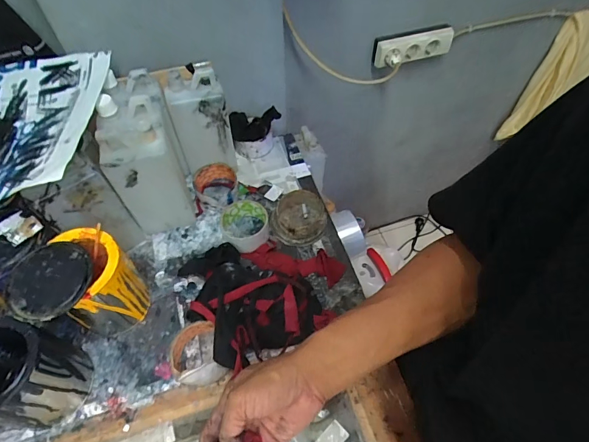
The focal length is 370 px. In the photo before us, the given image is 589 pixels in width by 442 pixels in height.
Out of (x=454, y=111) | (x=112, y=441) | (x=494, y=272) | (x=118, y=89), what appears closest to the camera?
(x=494, y=272)

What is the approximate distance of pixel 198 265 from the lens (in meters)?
0.625

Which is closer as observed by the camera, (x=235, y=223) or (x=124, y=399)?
(x=124, y=399)

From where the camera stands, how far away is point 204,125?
24.72 inches

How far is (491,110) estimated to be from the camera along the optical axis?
1.180 m

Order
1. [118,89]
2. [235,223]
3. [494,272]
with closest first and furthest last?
[494,272] → [118,89] → [235,223]

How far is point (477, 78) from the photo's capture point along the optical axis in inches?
41.23

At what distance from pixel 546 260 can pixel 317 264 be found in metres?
0.348

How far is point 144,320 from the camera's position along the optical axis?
586 millimetres

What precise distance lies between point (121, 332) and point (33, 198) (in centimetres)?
23.1

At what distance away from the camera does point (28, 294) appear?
45.6 cm

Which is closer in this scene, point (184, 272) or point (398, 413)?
point (398, 413)

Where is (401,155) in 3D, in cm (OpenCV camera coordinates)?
(37.1, -22.8, 126.9)

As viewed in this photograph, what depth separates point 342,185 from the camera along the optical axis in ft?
4.385

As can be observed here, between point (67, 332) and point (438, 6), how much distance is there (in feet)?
2.988

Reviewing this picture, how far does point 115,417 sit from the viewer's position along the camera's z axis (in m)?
0.509

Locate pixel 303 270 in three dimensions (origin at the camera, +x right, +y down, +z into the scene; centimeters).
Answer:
(1.6, 8.3, 61.6)

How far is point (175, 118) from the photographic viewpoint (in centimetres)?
61.6

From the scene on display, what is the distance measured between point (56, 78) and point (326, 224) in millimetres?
481

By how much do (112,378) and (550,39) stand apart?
132.7cm

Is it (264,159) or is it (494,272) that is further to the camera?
(264,159)

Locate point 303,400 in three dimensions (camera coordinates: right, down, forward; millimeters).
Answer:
(9, 167, 343)

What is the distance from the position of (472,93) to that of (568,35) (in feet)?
0.895
